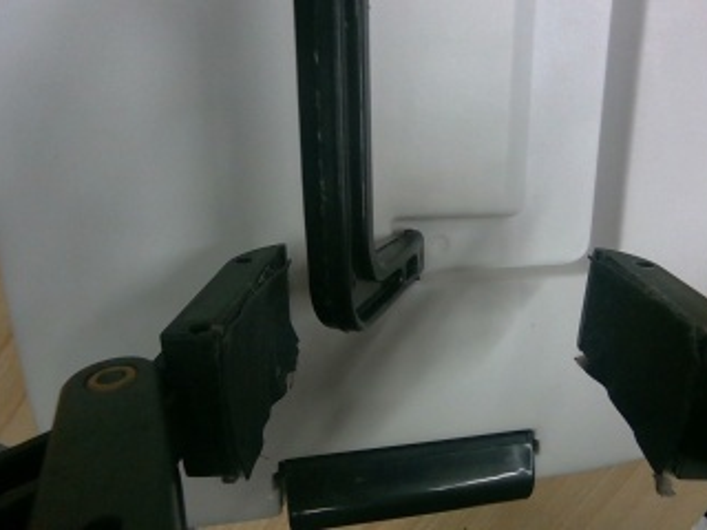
From the camera, how far is the spot at (x=639, y=204) (cm)? Just the number.
=> 11.9
From the camera, how far is the black handle at (x=339, y=166) (cm)? Just the number.
=> 5.9
From the camera, how far is the spot at (x=465, y=56) (cm)? Just the number.
=> 10.9
From the camera, how far is the black clip at (x=405, y=486) (cm)? Just the number.
=> 12.6
From the camera, how far is the spot at (x=354, y=195) (cm)? Just the number.
=> 6.2
From the camera, how far is the spot at (x=235, y=332) (cm)? Just the number.
=> 7.0
Depth of the spot at (x=423, y=54) from the viewer (cm)? Just the number.
=> 10.7
